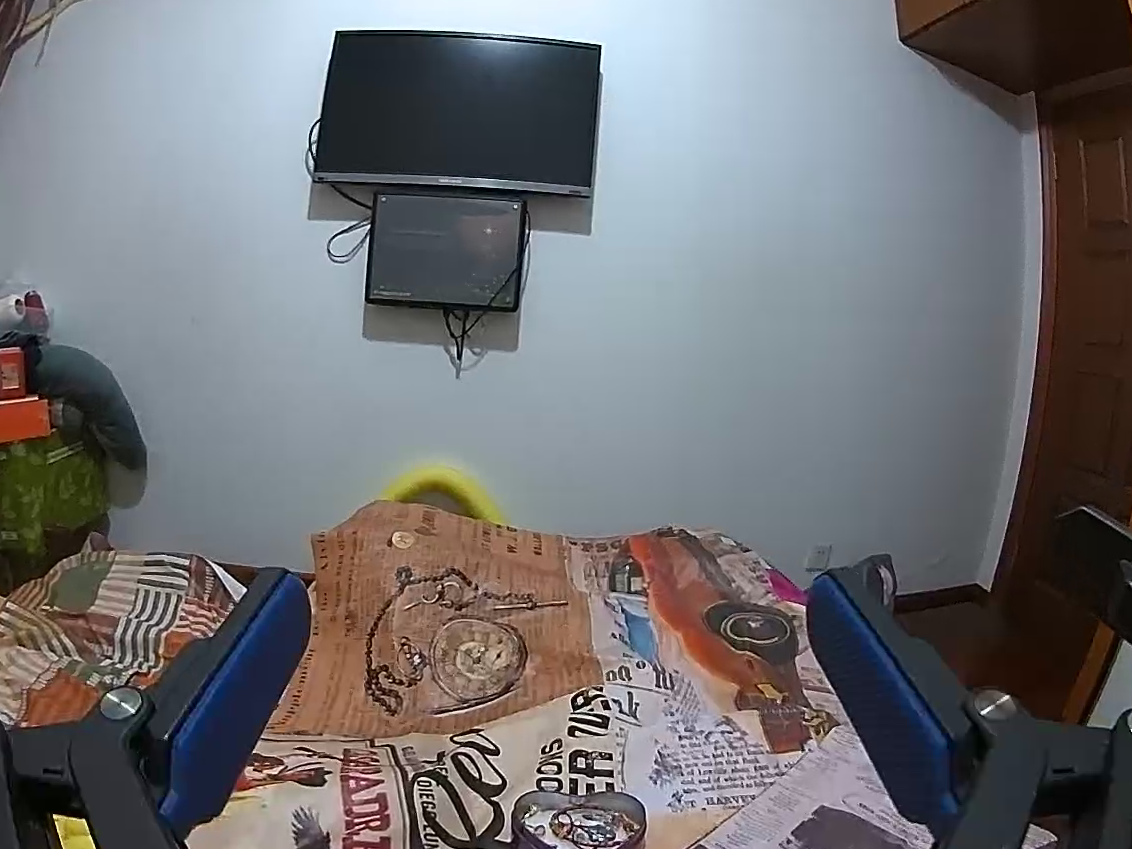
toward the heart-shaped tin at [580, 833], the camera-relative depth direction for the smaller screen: closer
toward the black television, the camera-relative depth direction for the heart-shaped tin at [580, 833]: farther
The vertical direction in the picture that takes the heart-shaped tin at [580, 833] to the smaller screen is up.
